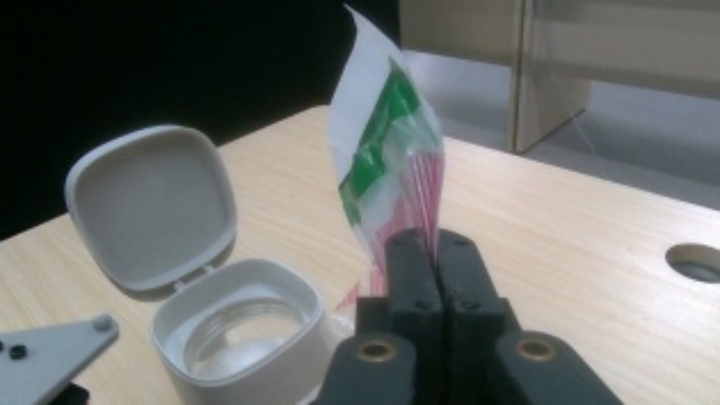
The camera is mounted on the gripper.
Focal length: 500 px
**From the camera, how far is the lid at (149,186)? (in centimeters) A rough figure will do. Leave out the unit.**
24

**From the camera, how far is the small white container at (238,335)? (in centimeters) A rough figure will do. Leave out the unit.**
27

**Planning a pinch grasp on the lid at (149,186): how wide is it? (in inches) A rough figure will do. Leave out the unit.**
3

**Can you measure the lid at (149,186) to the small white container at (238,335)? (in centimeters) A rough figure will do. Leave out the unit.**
9

